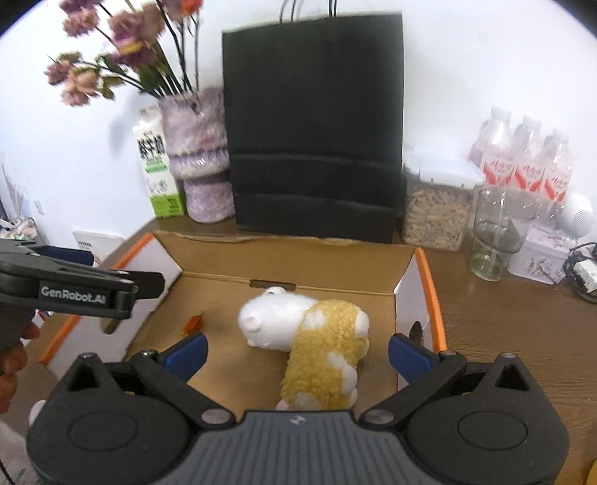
Along the viewing direction, how far away is point 93,214? 0.796 metres.
How far away from the viewer does point 326,253 sit? 0.295 metres.
Find the distance between point 150,288 and the camera. 0.171 metres.
